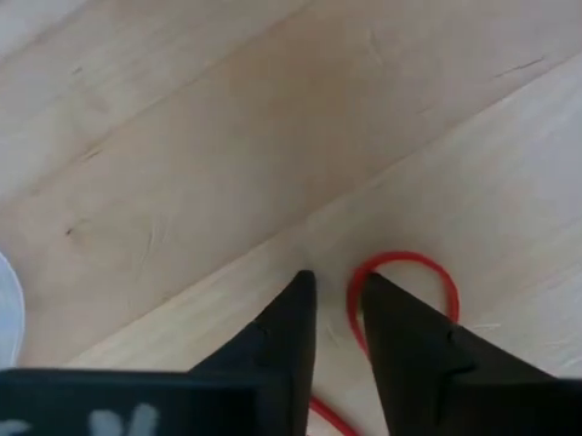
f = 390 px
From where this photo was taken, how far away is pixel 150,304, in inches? 3.5 inches.
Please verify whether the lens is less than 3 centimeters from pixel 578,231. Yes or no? No.
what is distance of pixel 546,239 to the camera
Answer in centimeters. 8.1 centimeters.
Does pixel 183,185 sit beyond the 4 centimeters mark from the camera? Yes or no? Yes.
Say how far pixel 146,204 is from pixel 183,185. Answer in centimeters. 1.0 centimeters.
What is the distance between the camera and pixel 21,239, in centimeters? 9.0 centimeters.
